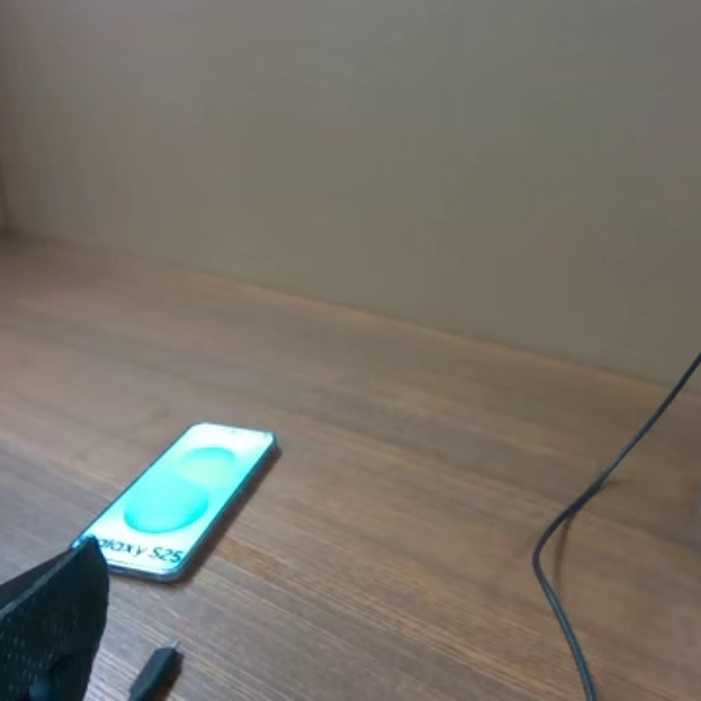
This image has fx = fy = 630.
### Is the fingertip distance to the phone located at (152, 528) shorter than 9 in? True or false?
False.

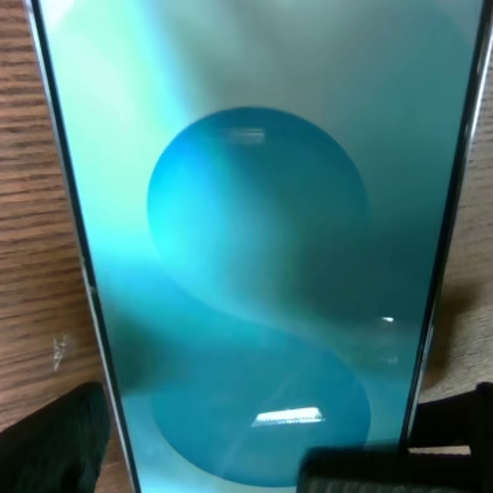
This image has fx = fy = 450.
### Is the fingertip distance to the phone located at (263, 118) shorter than 1 in? True or false?
False.

